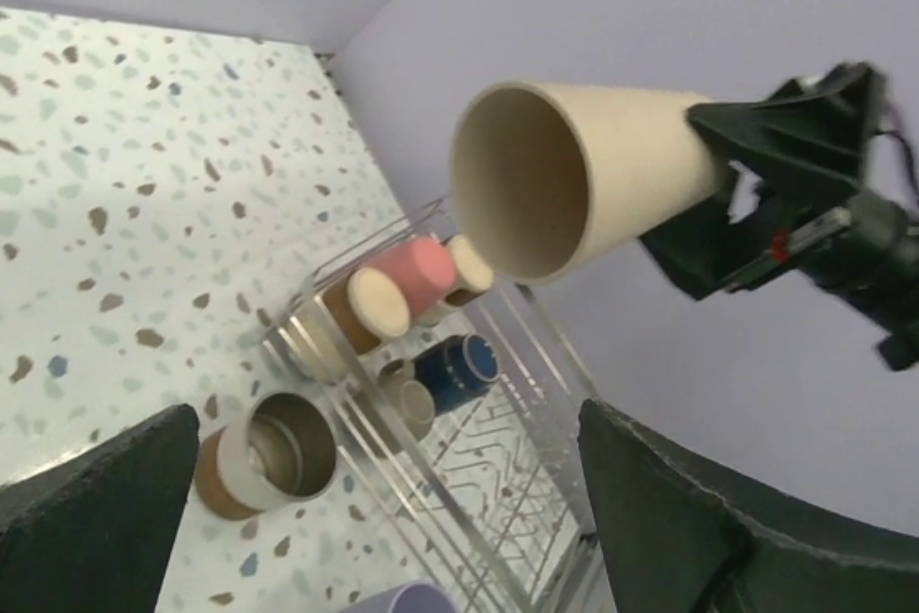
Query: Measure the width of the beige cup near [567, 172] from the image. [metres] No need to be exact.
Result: Approximately 0.07 m.
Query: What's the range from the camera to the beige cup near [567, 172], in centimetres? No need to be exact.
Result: Approximately 34 cm.
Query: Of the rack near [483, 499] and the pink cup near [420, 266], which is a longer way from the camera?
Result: The rack.
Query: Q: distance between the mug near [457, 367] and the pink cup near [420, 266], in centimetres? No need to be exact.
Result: Approximately 10 cm.
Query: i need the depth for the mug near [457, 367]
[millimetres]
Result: Approximately 591 mm.
